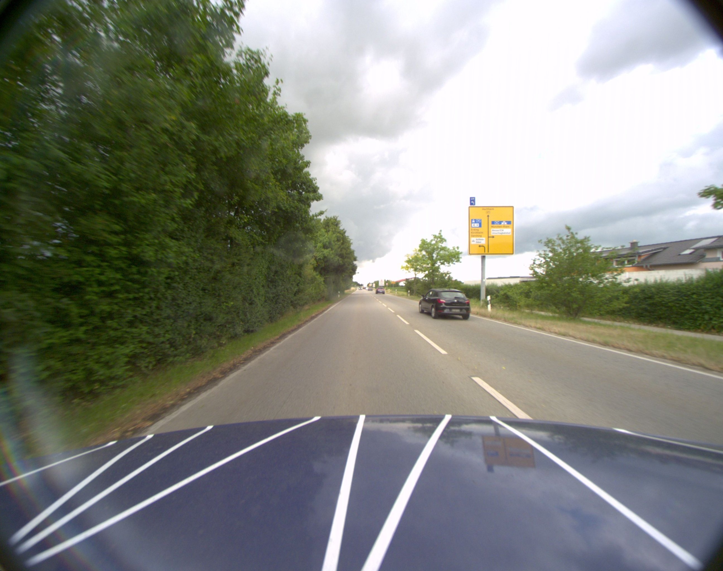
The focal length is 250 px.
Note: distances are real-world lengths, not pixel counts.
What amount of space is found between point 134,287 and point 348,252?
25.7 meters

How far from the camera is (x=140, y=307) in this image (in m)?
4.15

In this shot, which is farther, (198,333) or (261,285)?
(261,285)

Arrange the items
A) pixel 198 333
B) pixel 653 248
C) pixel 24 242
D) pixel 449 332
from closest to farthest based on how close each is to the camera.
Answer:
pixel 24 242 < pixel 198 333 < pixel 449 332 < pixel 653 248

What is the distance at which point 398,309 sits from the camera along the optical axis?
17102 mm

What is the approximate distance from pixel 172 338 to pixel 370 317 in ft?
29.6

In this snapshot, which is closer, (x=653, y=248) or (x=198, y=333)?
(x=198, y=333)

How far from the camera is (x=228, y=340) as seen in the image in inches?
278

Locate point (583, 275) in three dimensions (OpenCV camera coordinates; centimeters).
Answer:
(898, -54, 1033)

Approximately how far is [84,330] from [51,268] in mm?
1272

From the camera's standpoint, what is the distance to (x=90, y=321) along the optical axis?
11.0 ft

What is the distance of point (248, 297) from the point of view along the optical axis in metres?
8.29

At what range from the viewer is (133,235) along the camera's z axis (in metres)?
3.54

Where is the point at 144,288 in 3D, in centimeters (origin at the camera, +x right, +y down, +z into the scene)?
(-339, 1, 394)

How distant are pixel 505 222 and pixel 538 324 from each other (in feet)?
35.5

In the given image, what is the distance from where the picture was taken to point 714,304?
31.9ft

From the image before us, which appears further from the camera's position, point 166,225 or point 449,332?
point 449,332

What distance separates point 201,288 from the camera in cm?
597

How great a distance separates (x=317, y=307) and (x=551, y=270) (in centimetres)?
1419

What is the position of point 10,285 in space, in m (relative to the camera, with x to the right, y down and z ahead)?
(-3.30, -0.03, 2.38)

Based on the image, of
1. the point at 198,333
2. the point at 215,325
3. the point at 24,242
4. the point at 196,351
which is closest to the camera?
the point at 24,242

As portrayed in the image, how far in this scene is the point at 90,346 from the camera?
11.8 feet

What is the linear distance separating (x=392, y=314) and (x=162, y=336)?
10.7 meters
